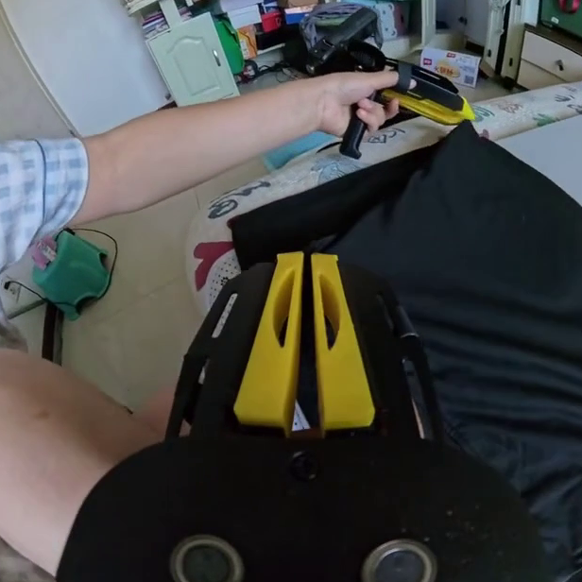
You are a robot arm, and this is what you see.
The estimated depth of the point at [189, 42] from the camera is 188.3 cm.
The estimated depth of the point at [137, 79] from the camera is 243.9 cm.
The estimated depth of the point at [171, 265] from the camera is 182.0 cm.
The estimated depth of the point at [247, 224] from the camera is 49.0 cm.
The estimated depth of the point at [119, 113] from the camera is 271.2 cm.
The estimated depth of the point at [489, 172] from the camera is 40.0 cm.
